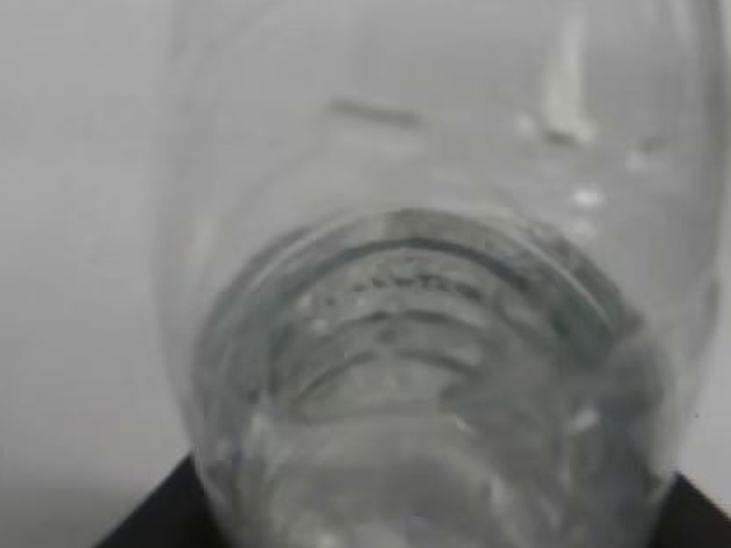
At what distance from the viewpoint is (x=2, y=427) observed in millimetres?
185

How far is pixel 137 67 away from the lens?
0.974ft

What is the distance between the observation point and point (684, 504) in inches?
3.66

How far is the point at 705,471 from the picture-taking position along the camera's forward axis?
18.8 centimetres

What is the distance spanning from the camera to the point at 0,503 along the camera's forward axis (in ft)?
0.566

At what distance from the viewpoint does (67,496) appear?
0.573 ft

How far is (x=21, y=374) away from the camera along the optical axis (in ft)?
0.641

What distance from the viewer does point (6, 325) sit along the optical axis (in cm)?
20.6
